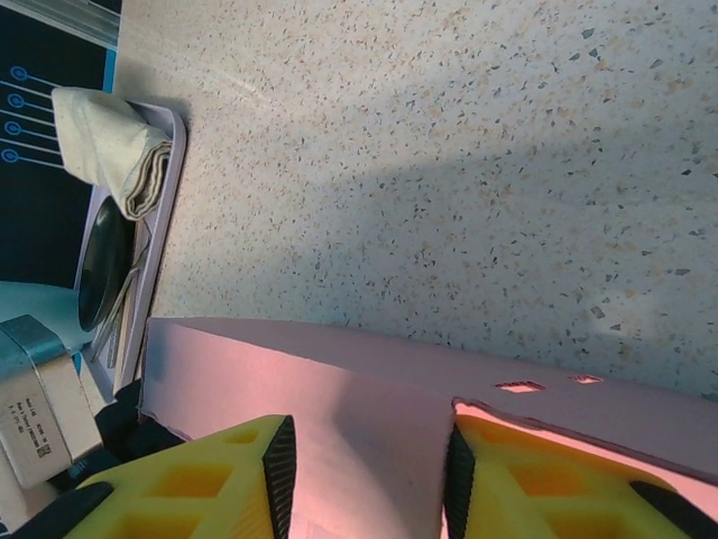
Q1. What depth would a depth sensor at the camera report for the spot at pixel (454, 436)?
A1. roughly 80 millimeters

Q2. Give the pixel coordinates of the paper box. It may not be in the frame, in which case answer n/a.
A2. (370, 383)

